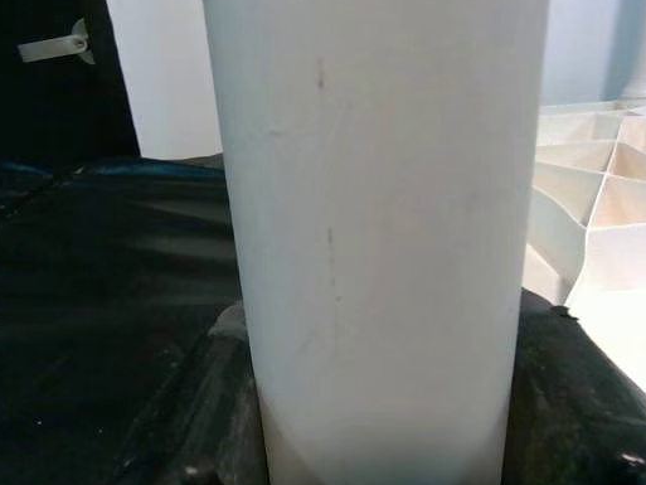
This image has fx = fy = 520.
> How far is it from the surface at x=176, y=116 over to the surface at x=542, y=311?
67.5 cm
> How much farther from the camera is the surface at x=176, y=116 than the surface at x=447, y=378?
62.3 cm
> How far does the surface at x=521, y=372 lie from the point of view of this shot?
6.5 cm
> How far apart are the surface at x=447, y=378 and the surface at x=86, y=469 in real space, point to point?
16.9 cm
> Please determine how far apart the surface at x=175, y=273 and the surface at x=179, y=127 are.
41.6 cm
